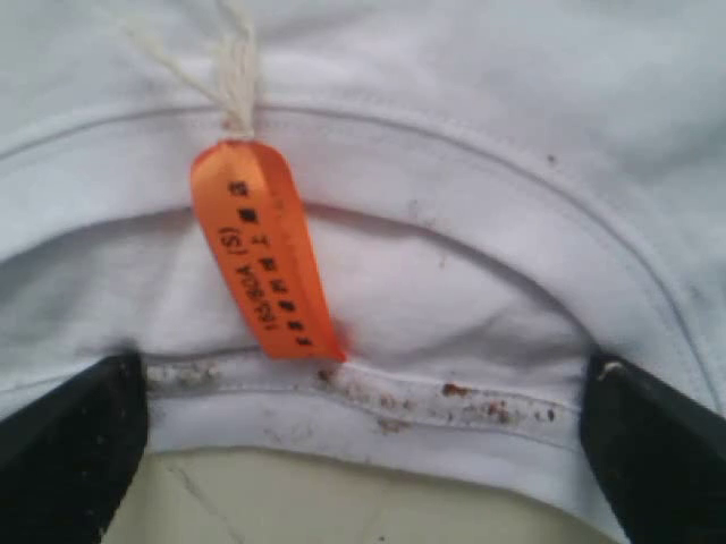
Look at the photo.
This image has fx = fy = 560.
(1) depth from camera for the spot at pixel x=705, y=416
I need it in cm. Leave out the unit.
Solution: 9.0
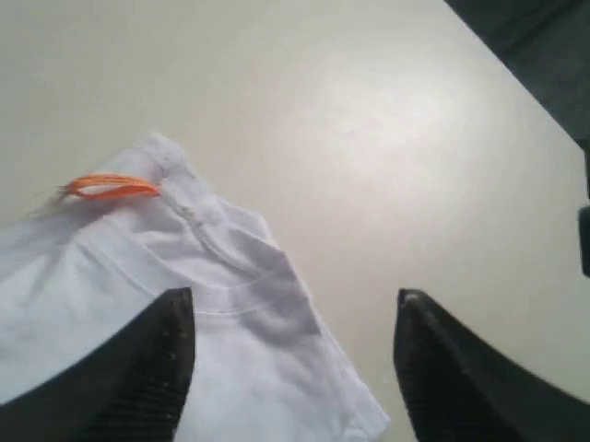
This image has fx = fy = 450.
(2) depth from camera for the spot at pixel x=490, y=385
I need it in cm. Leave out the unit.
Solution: 7.4
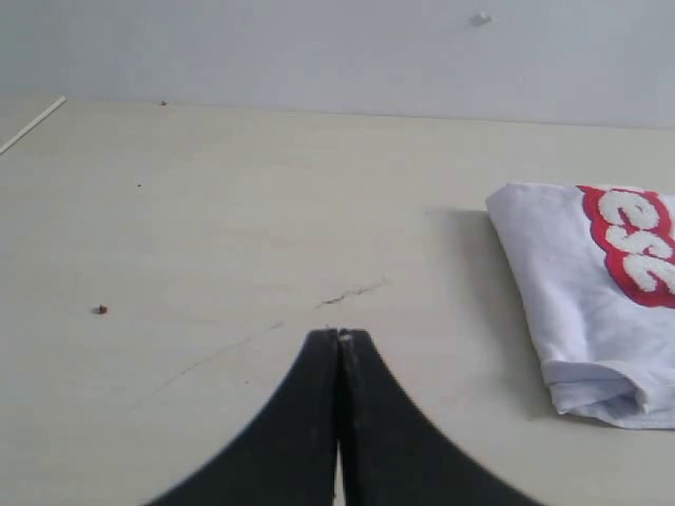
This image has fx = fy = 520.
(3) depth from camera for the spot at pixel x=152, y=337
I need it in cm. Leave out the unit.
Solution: 35.2
